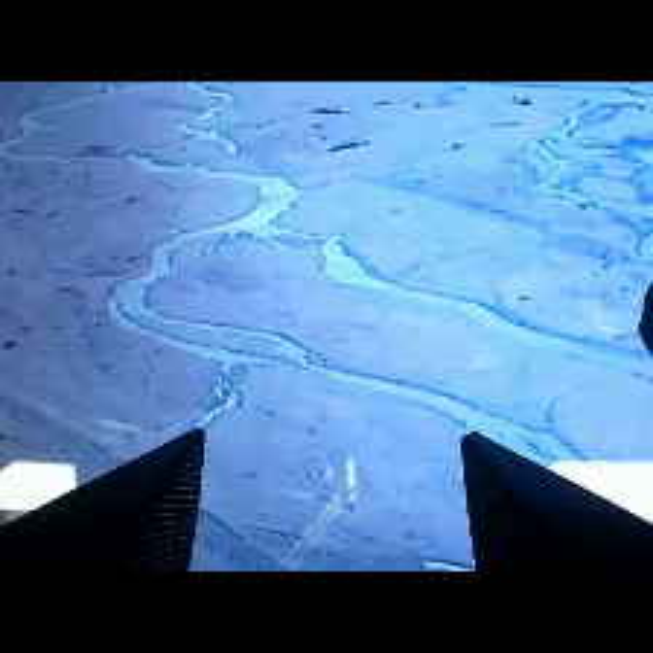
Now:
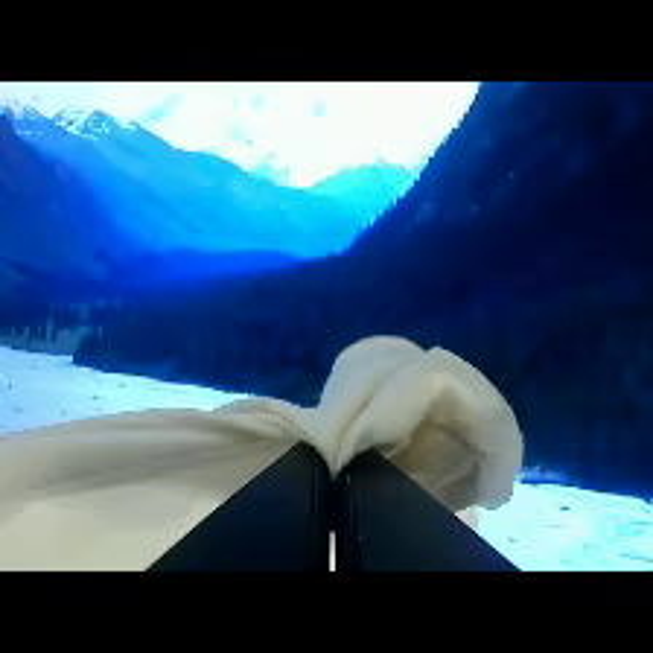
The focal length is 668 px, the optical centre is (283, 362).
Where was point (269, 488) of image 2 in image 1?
on the gripper
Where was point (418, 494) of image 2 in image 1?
on the gripper
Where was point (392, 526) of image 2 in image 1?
on the gripper
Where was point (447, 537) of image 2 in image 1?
on the gripper
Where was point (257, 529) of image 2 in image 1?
on the gripper
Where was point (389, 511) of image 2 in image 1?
on the gripper
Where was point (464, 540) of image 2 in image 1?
on the gripper
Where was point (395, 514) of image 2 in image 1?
on the gripper
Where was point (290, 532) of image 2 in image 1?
on the gripper
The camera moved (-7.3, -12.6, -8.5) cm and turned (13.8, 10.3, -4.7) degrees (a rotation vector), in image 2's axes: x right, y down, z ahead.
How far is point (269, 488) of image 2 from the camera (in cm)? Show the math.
Match in image 1: it moves with the camera, so can't triangulate
Depth ≈ 13.4 cm
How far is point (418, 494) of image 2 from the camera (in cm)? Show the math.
Match in image 1: it moves with the camera, so can't triangulate
Depth ≈ 13.2 cm
